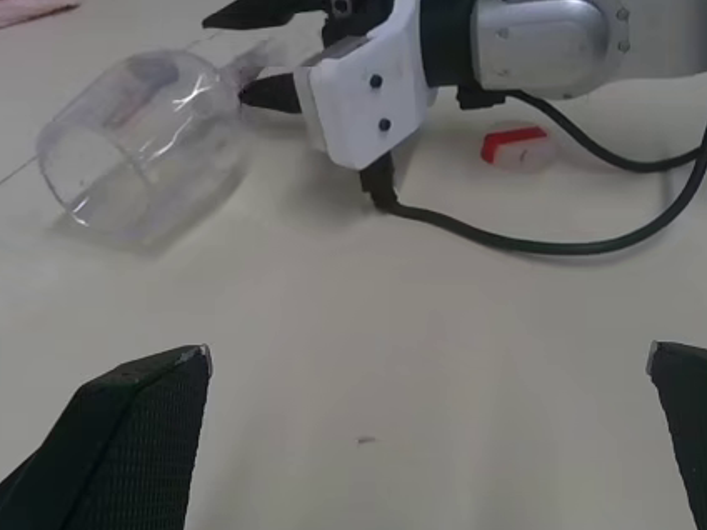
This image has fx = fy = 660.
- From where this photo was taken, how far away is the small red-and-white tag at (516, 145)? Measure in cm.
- approximately 35.1 centimeters
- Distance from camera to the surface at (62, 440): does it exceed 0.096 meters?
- no
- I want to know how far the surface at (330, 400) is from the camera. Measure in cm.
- approximately 23.5 centimeters
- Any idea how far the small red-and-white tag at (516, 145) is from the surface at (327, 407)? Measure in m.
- approximately 0.190 meters
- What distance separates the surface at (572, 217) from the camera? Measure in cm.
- approximately 32.2 centimeters
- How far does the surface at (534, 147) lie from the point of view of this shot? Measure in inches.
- approximately 13.9 inches
